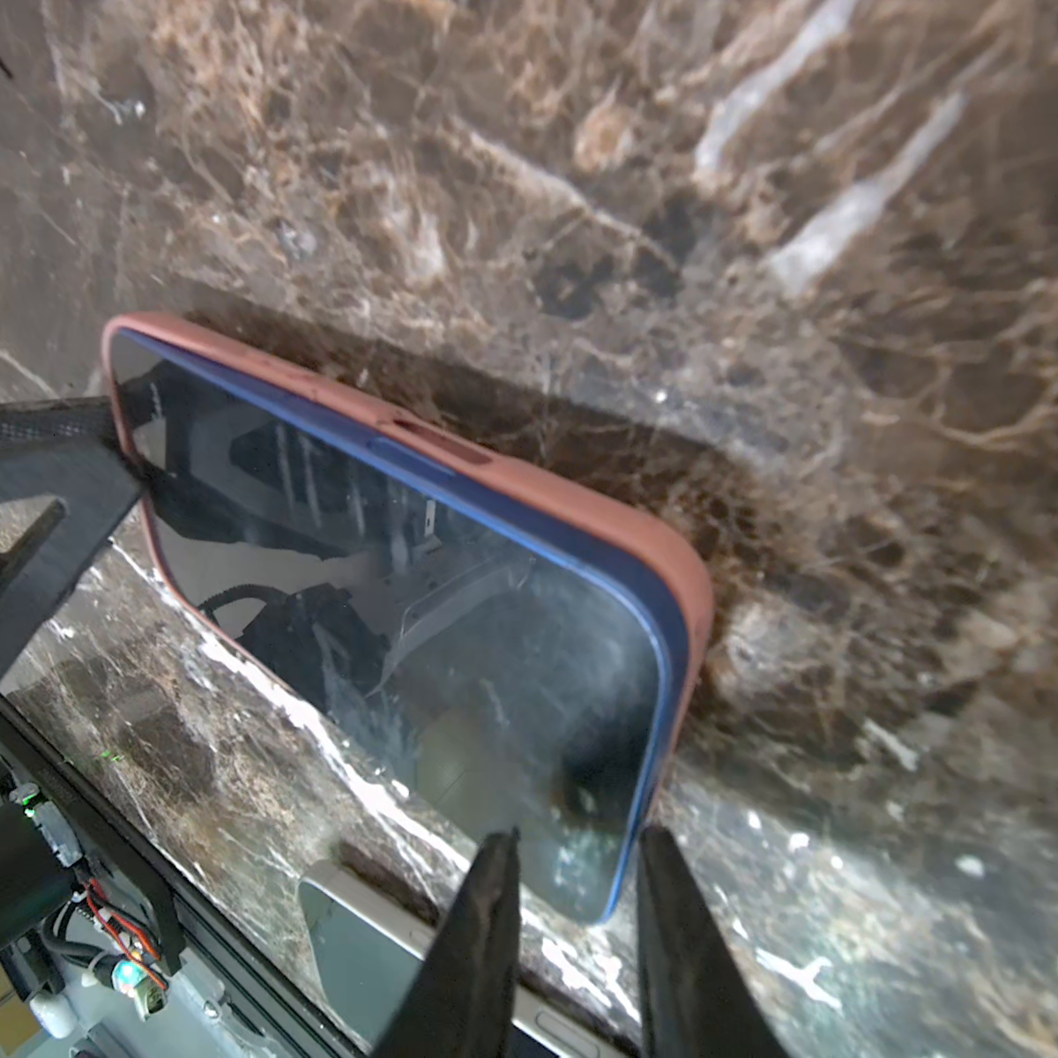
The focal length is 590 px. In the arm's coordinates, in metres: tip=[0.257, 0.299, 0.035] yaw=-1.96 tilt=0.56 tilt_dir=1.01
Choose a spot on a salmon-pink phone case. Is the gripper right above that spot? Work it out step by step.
Salmon-pink phone case: pixel (557, 495)
Going straight down, the gripper lands at: (584, 843)
Error right in the image: about -0.010 m
Error up in the image: about 0.052 m
Image right, in the arm's axes = (cos(yaw), sin(yaw)) = (cos(-1.96), sin(-1.96)) = (-0.379, -0.925)
Image up, in the arm's axes = (-sin(yaw), cos(yaw)) = (0.925, -0.379)
Move = error right * image right + error up * image up = -0.010 * (-0.379, -0.925) + 0.052 * (0.925, -0.379) = (0.052, -0.010) m
Target = tip + move = (0.257, 0.299) + (0.052, -0.010) = (0.309, 0.289) m
Distance to move = sqrt(0.052^2 + (-0.010)^2) = 0.053 m
Lined up (within 0.02 m)? 0.053 >= 0.02, so no
